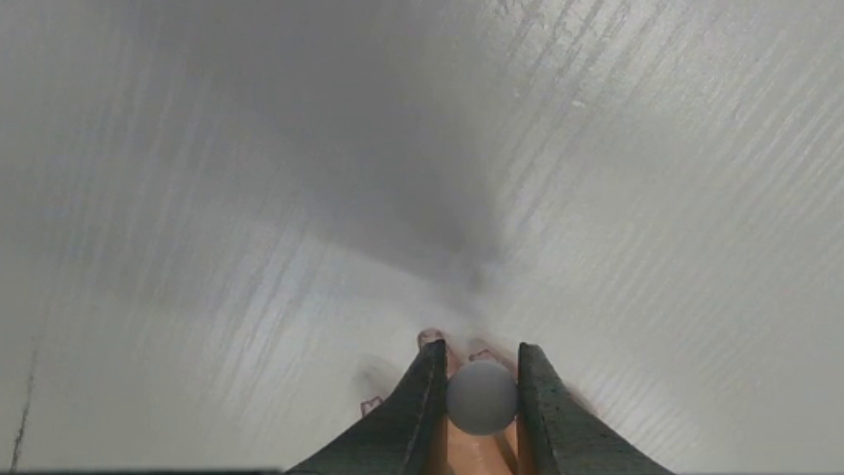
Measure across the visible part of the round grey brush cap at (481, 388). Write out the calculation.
Actual size ≈ 1.5 cm
Edges: (481, 359), (481, 436)
Size in pixels = 436 - 359 = 77 px
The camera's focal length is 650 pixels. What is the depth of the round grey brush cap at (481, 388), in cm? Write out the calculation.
Distance from the camera = focal length * actual size / size in pixels = 650 * 1.5 / 77 = 12.7 cm
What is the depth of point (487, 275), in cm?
16.0
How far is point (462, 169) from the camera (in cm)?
14.1
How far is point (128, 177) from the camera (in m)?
0.132
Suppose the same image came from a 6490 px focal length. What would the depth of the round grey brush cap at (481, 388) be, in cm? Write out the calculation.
Distance from the camera = focal length * actual size / size in pixels = 6490 * 1.5 / 77 = 126.4 cm
